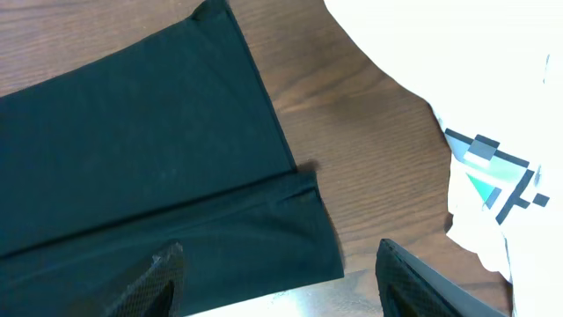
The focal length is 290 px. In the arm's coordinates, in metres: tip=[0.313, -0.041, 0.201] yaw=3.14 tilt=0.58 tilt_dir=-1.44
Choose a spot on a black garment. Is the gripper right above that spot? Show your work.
Black garment: at (142, 139)
Going straight down, the gripper lands at: (297, 219)
Error right in the image ~ -0.178 m
Error up in the image ~ 0.089 m
Image right, in the arm's axes = (cos(yaw), sin(yaw)) = (cos(3.14), sin(3.14)) = (-1.000, 0.002)
Image up, in the arm's axes = (-sin(yaw), cos(yaw)) = (-0.002, -1.000)
Move = error right * image right + error up * image up = -0.178 * (-1.000, 0.002) + 0.089 * (-0.002, -1.000) = (0.178, -0.089) m
New position = tip + move = (0.313, -0.041) + (0.178, -0.089) = (0.491, -0.130) m
Length of the move = sqrt(0.178**2 + (-0.089)**2) = 0.199 m
Lined up (within 0.02 m)? 0.199 >= 0.02, so no
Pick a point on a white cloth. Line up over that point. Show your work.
White cloth: at (470, 52)
Going straight down, the gripper lands at: (297, 219)
Error right in the image ~ 0.160 m
Error up in the image ~ 0.153 m
Image right, in the arm's axes = (cos(yaw), sin(yaw)) = (cos(3.14), sin(3.14)) = (-1.000, 0.002)
Image up, in the arm's axes = (-sin(yaw), cos(yaw)) = (-0.002, -1.000)
Move = error right * image right + error up * image up = 0.160 * (-1.000, 0.002) + 0.153 * (-0.002, -1.000) = (-0.160, -0.153) m
New position = tip + move = (0.313, -0.041) + (-0.160, -0.153) = (0.153, -0.194) m
Length of the move = sqrt((-0.160)**2 + (-0.153)**2) = 0.221 m
Lined up already (within 0.02 m)? 0.221 >= 0.02, so no
